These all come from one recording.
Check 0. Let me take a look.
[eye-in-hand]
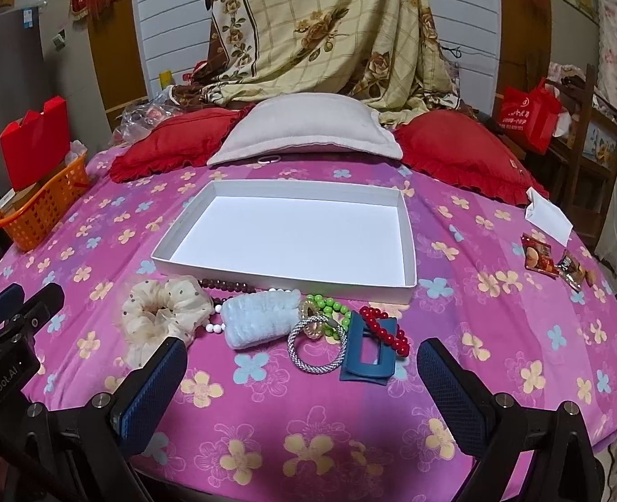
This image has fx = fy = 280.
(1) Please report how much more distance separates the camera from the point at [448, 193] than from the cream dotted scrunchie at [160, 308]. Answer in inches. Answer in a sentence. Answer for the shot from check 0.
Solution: Compared with the cream dotted scrunchie at [160, 308], the point at [448, 193] is farther from the lens by 8.3 inches.
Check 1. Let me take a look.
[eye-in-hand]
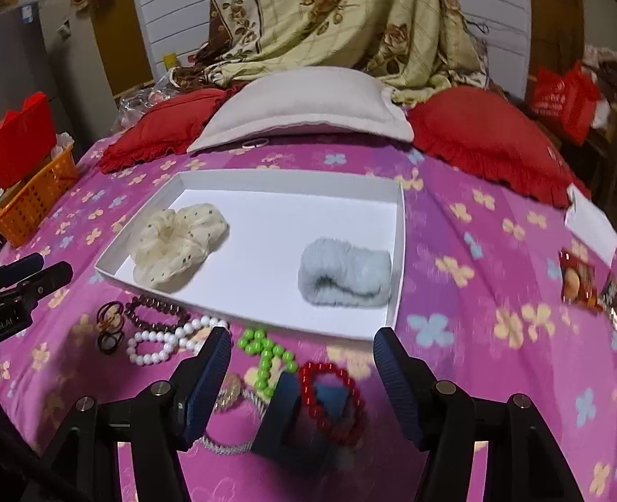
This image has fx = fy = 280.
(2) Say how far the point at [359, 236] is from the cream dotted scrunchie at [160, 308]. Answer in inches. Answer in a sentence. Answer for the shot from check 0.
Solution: The point at [359, 236] and the cream dotted scrunchie at [160, 308] are 11.0 inches apart.
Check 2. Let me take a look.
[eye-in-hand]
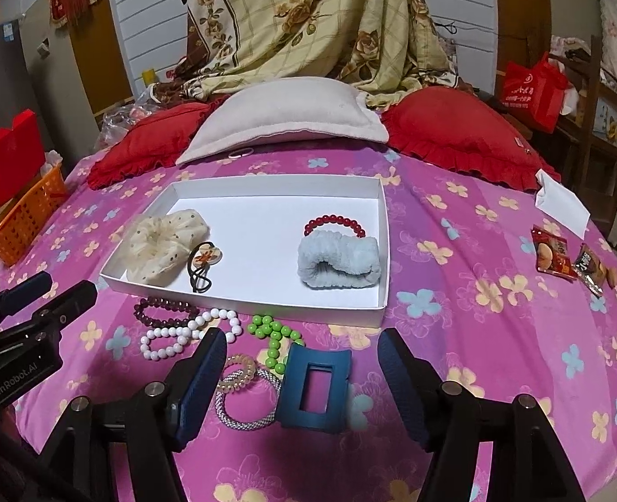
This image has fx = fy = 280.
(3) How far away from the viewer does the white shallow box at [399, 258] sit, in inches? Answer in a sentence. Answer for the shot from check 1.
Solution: The camera's distance to the white shallow box at [399, 258] comes out to 9.4 inches.
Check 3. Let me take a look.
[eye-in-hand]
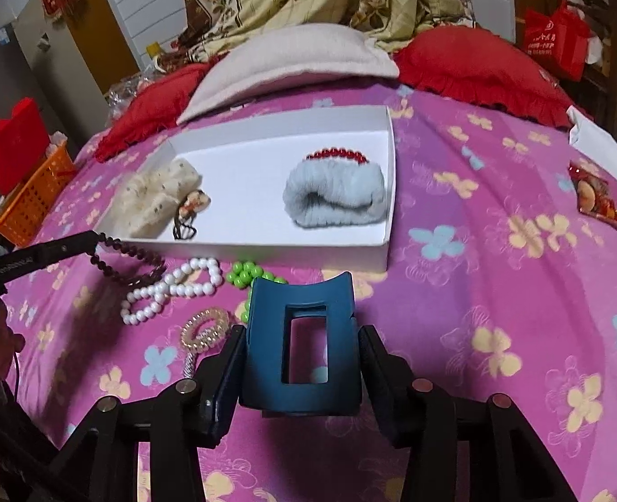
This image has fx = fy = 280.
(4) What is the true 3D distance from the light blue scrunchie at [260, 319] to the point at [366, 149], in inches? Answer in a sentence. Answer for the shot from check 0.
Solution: The segment joining the light blue scrunchie at [260, 319] and the point at [366, 149] has a length of 17.1 inches.
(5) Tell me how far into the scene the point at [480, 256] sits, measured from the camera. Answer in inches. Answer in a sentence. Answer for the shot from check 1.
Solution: From the lens, the point at [480, 256] is about 9.8 inches away.
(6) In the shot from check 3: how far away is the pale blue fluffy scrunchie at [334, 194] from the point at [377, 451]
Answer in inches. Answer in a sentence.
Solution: From the point at [377, 451] to the pale blue fluffy scrunchie at [334, 194] it is 6.8 inches.
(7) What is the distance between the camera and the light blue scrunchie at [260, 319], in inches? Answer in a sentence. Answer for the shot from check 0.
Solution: The estimated depth of the light blue scrunchie at [260, 319] from the camera is 9.8 inches.
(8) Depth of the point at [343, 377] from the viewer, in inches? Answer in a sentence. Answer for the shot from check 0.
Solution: The point at [343, 377] is at a depth of 9.4 inches.
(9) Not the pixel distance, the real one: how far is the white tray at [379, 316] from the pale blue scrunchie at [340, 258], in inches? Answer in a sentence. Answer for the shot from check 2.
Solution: A string stretched from the white tray at [379, 316] to the pale blue scrunchie at [340, 258] would measure 2.5 inches.
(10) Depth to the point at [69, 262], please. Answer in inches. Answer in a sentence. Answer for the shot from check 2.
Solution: The distance from the camera to the point at [69, 262] is 13.9 inches.
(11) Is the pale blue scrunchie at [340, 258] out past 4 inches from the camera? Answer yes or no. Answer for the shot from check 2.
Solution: yes
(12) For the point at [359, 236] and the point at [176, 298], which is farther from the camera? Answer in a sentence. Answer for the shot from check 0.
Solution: Between the point at [359, 236] and the point at [176, 298], the object deeper in the scene is the point at [359, 236].
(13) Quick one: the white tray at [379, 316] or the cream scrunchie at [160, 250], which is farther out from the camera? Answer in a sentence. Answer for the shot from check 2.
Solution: Between the white tray at [379, 316] and the cream scrunchie at [160, 250], the one that lies farther from the camera is the cream scrunchie.
